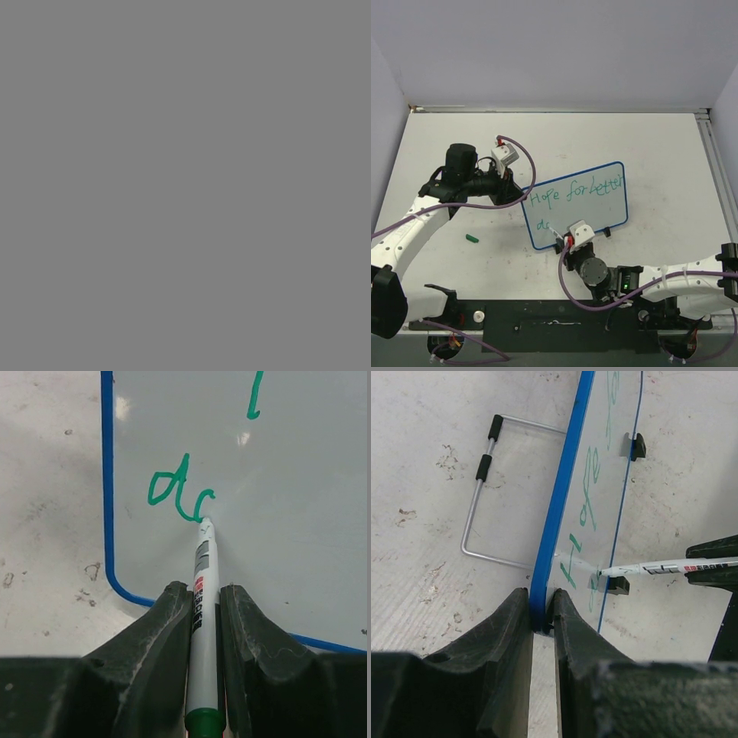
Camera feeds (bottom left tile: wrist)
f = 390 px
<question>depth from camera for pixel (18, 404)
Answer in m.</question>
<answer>0.384 m.</answer>
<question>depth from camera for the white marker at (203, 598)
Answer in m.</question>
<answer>0.139 m.</answer>
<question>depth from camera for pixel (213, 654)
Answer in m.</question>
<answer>0.112 m.</answer>
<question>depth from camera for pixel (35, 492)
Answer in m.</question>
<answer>0.332 m.</answer>
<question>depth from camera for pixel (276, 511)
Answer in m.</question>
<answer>0.197 m.</answer>
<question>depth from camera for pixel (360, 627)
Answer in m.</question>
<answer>0.214 m.</answer>
